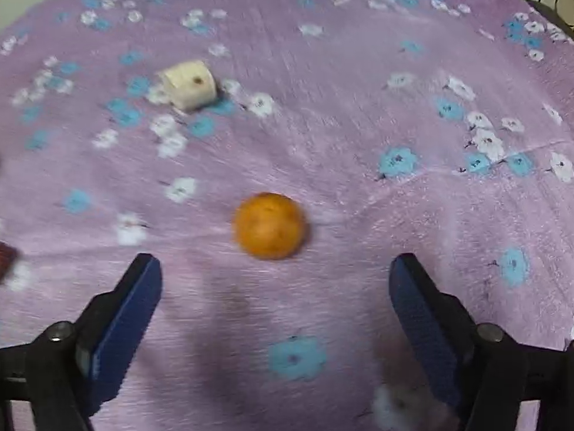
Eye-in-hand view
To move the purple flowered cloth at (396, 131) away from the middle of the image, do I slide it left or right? Right.
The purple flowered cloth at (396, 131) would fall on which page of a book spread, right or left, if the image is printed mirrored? Left.
